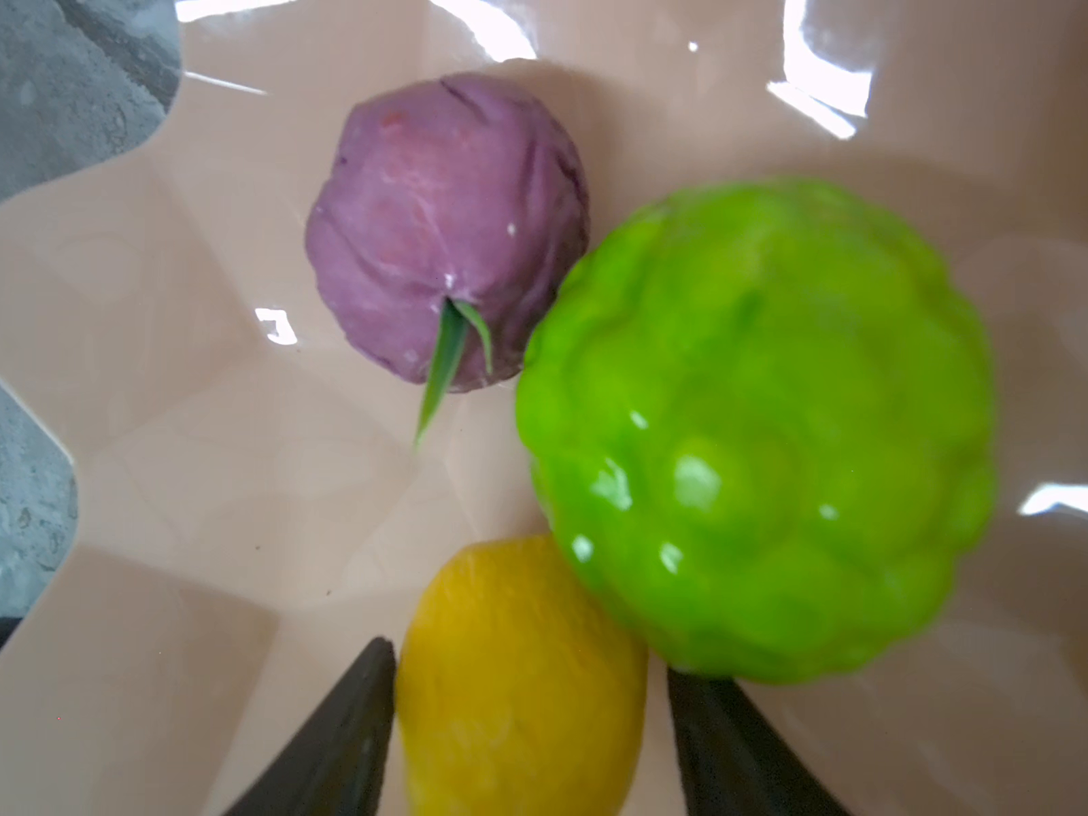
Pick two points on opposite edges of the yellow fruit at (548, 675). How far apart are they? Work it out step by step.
Physical span ≈ 4.4 cm
Edges: (396, 675), (645, 675)
Apparent span = 645 − 396 = 249 px
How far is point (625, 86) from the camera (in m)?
0.102
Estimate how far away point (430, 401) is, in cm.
8.3
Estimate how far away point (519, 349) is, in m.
0.083
